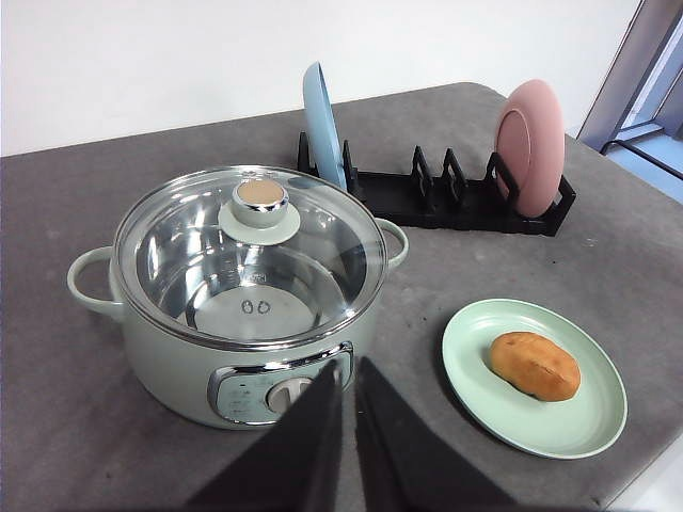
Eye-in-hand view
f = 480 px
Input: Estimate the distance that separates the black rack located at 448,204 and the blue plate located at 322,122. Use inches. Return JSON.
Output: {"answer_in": 10.0}
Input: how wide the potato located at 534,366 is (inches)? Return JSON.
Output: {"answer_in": 2.5}
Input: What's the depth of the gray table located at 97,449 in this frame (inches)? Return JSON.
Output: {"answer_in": 16.7}
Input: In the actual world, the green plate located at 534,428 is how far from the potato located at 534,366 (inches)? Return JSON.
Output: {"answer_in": 2.5}
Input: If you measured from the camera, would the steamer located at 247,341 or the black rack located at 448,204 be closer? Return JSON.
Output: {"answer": "steamer"}
